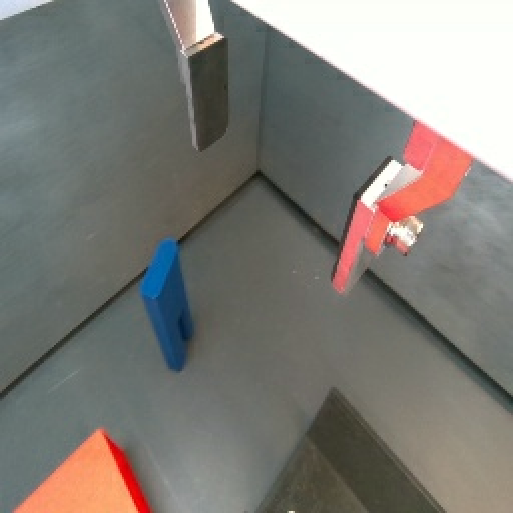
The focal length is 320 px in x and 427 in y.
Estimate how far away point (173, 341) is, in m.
0.26
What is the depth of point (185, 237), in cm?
37.0
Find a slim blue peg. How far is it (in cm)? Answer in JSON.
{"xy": [163, 287], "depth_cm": 22.1}
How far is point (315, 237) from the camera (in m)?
0.37
